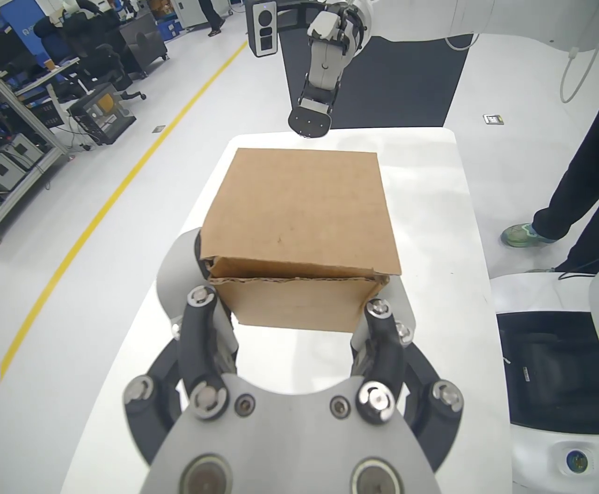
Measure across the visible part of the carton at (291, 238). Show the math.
True size ≈ 7.9 cm
Edge pixels: (201, 235), (396, 243)
Size in pixels = √((396 − 201)² + (243 − 235)²) = 195 px
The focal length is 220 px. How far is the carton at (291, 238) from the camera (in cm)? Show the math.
Distance from the camera = focal length × true size / size in pixels = 220 × 7.9 / 195 = 8.9 cm
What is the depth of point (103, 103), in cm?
218.1
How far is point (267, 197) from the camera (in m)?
0.10
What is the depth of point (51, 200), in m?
1.95
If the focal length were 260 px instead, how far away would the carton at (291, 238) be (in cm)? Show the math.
Distance from the camera = focal length × true size / size in pixels = 260 × 7.9 / 195 = 10.5 cm
